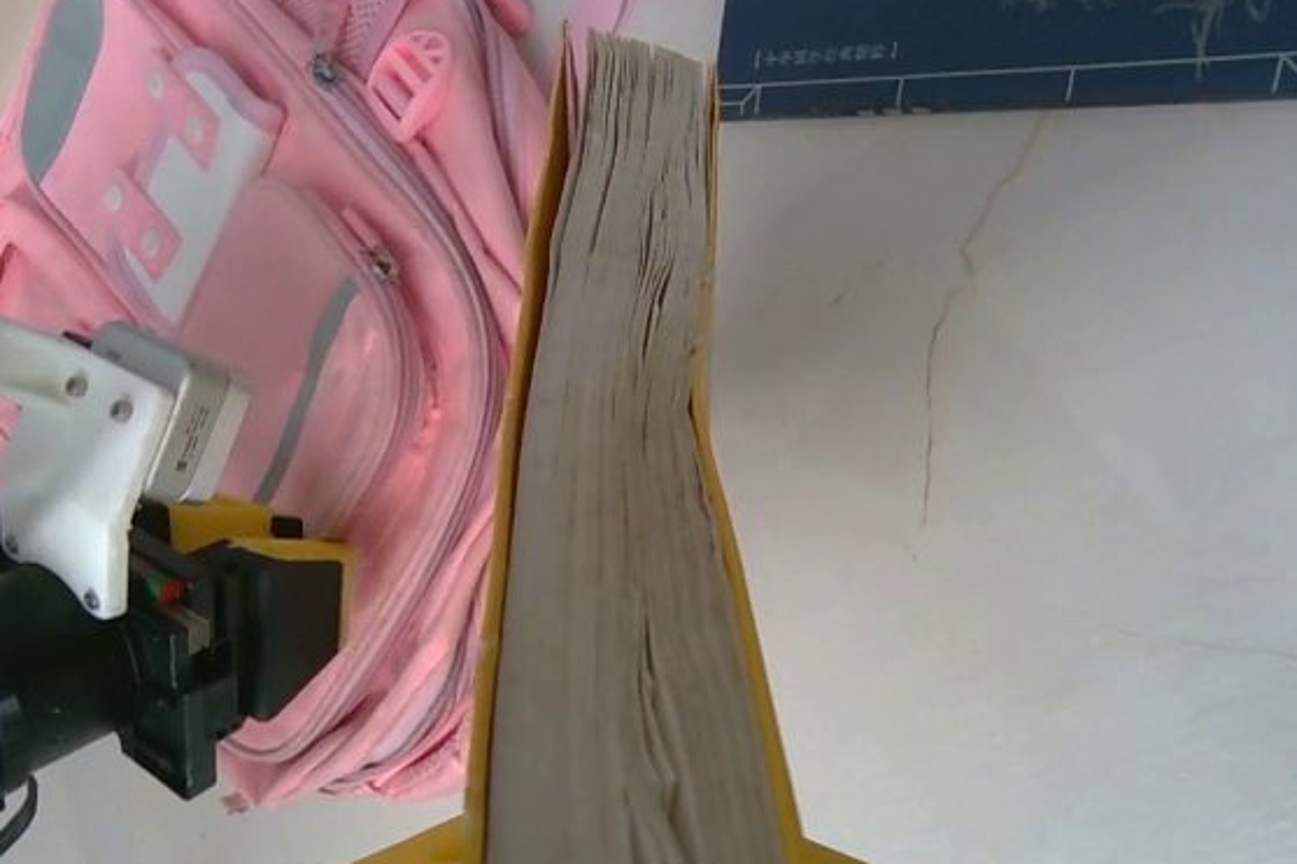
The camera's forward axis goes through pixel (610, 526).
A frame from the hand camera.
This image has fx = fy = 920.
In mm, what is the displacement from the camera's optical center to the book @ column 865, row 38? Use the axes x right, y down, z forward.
(81, -156, 290)

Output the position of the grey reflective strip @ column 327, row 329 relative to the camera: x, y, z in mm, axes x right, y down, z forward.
(-105, -73, 340)

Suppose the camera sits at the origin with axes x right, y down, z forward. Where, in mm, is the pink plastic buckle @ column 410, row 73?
(-76, -173, 347)

